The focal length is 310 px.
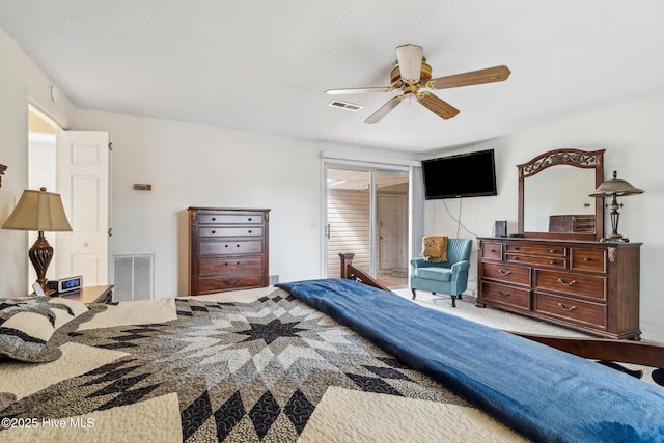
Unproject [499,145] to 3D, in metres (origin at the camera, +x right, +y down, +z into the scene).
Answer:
(2.48, -1.12, 4.65)

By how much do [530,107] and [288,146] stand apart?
3067 millimetres

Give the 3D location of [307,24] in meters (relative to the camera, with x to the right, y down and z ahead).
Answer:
(-0.16, -1.26, 2.00)

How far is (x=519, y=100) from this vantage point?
3.21 metres

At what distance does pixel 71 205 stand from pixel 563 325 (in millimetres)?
5327

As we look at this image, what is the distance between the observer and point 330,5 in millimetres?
1830

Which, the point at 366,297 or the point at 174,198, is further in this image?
the point at 174,198

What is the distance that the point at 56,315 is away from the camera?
139cm

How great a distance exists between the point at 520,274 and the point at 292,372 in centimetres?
378

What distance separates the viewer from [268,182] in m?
4.52

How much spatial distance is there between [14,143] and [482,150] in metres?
5.17

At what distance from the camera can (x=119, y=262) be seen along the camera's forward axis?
3684mm

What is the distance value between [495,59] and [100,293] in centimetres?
352

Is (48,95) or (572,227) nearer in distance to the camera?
(48,95)

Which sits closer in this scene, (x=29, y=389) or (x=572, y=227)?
(x=29, y=389)

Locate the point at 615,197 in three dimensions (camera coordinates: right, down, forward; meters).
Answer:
(2.95, -0.25, 3.26)

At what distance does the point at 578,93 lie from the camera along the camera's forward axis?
10.0 feet

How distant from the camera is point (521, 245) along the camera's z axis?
390 centimetres

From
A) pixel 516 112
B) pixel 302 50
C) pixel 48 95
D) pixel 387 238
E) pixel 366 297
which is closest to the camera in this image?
pixel 366 297

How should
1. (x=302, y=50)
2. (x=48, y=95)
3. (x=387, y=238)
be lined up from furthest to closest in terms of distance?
1. (x=387, y=238)
2. (x=48, y=95)
3. (x=302, y=50)

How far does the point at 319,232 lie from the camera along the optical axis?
16.0 feet

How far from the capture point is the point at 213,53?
2354 mm

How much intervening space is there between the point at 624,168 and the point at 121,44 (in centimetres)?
482
